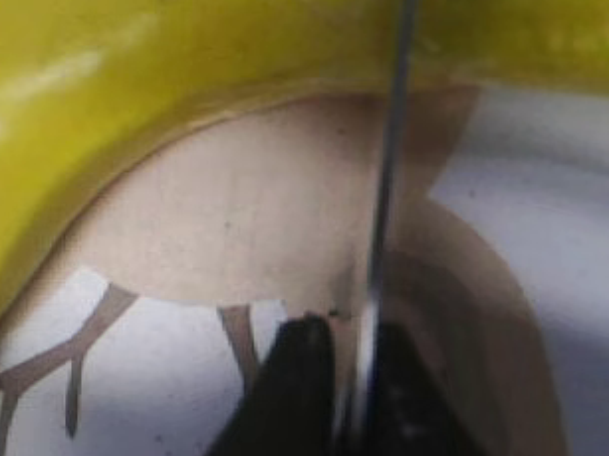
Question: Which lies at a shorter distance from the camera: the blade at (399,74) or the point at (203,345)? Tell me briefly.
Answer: Closer: the blade at (399,74)

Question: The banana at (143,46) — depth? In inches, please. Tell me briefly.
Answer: It's about 5.0 in away.

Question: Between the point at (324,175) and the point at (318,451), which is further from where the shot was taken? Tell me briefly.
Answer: The more distant is the point at (324,175).

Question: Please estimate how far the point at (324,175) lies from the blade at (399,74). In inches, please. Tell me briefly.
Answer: ~1.3 in

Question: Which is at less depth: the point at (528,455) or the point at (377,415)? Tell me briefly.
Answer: The point at (377,415).

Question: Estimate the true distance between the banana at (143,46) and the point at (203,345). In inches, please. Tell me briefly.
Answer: About 2.2 in, straight-line.

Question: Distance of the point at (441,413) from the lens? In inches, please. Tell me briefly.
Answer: It's 3.8 in away.

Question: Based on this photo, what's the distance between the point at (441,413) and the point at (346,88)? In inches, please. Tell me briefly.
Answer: My estimate is 2.1 in.

